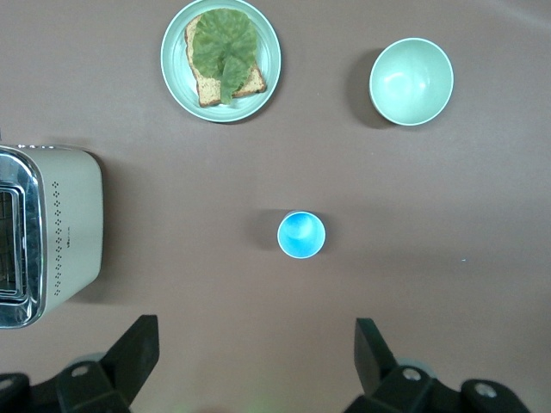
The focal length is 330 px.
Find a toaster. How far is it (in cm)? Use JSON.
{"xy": [50, 184], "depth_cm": 45.0}
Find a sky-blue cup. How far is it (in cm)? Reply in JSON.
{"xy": [301, 231], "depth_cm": 61.0}
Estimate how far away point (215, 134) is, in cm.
59.2
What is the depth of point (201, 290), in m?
0.640
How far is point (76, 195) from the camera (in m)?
0.508
